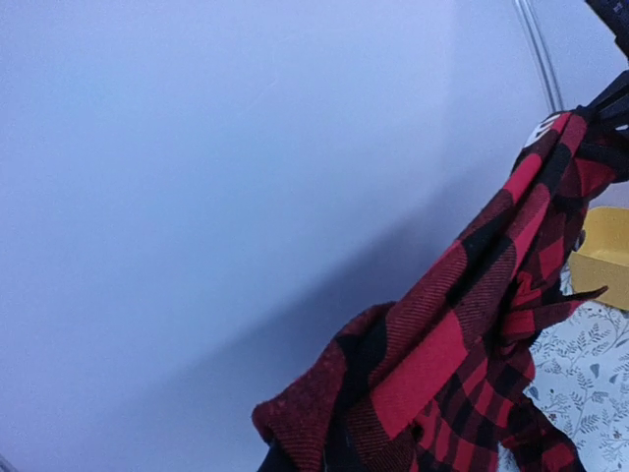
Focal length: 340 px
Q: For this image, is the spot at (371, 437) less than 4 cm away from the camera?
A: no
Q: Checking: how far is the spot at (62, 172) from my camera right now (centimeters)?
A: I'd estimate 28.5 cm.
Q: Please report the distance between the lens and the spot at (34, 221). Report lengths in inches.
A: Estimated at 11.0 in.
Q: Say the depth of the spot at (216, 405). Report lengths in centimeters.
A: Close to 38.4 cm.
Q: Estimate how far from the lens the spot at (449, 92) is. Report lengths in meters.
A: 0.446 m.
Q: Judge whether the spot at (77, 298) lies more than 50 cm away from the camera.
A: no
